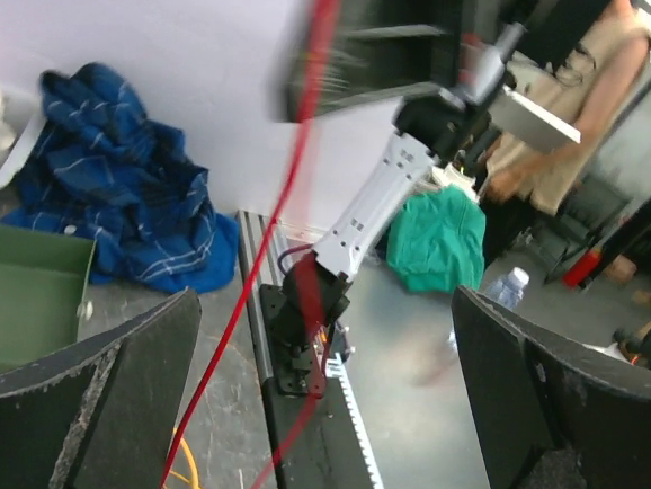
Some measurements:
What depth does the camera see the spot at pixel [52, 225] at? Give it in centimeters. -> It's 57.8 cm away.
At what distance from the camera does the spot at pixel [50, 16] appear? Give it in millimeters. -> Approximately 592 mm.
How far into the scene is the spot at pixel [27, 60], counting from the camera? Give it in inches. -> About 24.3 in from the camera.
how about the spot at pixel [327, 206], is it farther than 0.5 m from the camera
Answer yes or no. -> yes
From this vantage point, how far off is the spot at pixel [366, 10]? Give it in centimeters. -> Roughly 15.5 cm.
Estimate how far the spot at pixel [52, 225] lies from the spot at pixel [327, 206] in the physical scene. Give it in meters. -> The distance is about 0.495 m.
